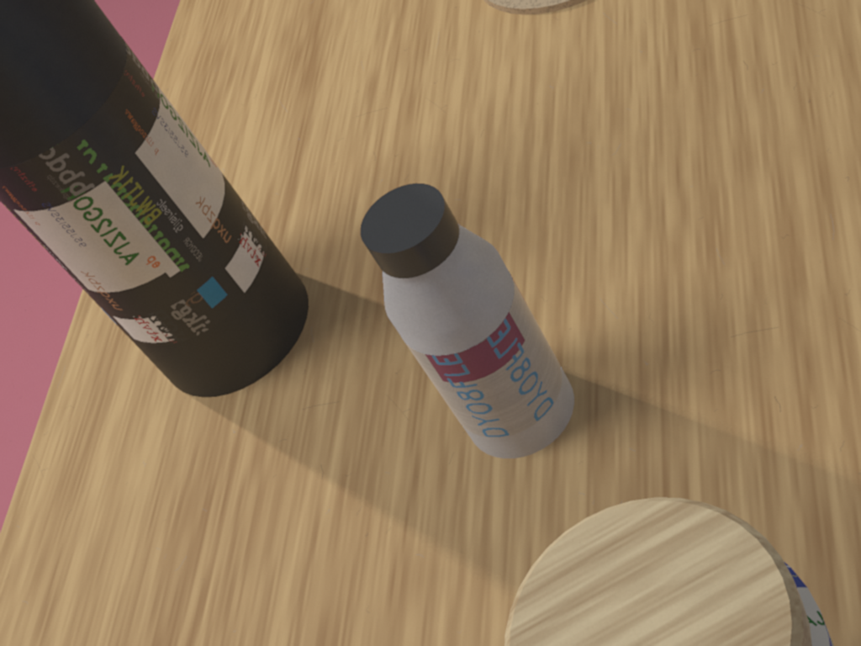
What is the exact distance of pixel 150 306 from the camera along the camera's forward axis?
1.692 ft

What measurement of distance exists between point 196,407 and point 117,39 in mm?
172

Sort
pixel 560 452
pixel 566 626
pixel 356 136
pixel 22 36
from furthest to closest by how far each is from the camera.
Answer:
pixel 356 136
pixel 560 452
pixel 22 36
pixel 566 626

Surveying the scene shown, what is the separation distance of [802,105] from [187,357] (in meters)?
0.282

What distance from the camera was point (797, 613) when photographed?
0.265 metres

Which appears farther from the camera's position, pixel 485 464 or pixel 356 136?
pixel 356 136

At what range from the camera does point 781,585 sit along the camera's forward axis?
0.268m

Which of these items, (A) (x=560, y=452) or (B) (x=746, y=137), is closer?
(A) (x=560, y=452)

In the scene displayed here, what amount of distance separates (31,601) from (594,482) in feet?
0.808

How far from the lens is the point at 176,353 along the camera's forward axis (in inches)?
21.26

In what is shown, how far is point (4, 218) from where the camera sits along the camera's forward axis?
227.3cm

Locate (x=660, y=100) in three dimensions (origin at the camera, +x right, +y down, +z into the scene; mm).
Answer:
(103, -100, 567)

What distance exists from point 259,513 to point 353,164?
19.6 centimetres

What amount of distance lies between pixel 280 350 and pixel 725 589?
31.7 cm

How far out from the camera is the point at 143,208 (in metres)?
0.485

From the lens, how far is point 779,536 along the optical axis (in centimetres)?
41.7

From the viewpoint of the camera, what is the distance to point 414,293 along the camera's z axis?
41.6cm

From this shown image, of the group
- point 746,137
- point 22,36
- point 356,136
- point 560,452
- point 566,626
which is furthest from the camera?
point 356,136

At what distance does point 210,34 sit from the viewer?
2.484ft

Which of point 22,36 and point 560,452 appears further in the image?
point 560,452

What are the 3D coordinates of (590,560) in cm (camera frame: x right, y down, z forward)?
(3.7, 5.4, 29.0)

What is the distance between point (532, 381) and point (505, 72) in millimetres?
223

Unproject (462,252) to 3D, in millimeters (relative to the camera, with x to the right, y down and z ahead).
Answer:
(11, -23, 416)
